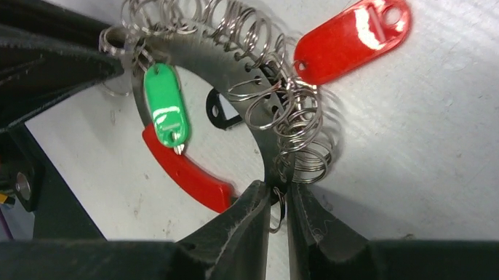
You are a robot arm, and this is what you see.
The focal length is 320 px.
If this image were shown on a transparent display and viewed from its back, is the green key seen at (161, 84) to the left or right of the red oval plastic tag seen at (366, 30)?
right
With pixel x growing to the right, is the x of the green key seen at (161, 84) minus the x of the red oval plastic tag seen at (366, 30) positive or negative?
negative
Sorting objects by depth in ascending order, with depth measured from the camera, which comes last, the green key seen at (161, 84) or the red oval plastic tag seen at (366, 30)?
the green key
